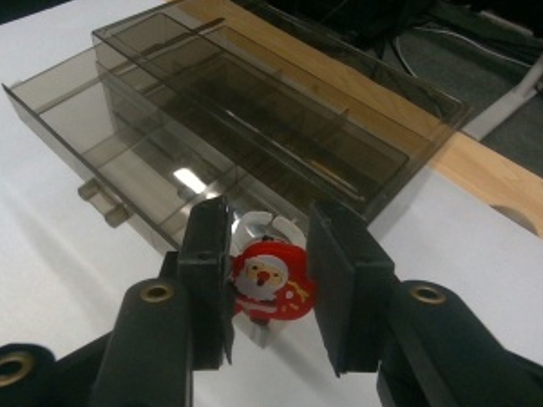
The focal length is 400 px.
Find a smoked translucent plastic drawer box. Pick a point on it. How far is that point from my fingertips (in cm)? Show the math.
Where the fingertips would meet: at (260, 234), depth ≈ 11.2 cm
Smoked translucent plastic drawer box: at (185, 118), depth ≈ 25.5 cm
Forward = object depth - fingertip depth = 25.5 - 11.2 = 14.3 cm
Right of the fingertips ≈ -3.7 cm
Down from the fingertips ≈ -6.7 cm
Distance = √(forward² + right² + down²) = √(14.3² + (-3.7)² + (-6.7)²) = 16.2 cm
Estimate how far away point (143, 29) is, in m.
0.296
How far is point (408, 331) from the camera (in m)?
0.062
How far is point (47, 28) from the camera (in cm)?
46.8
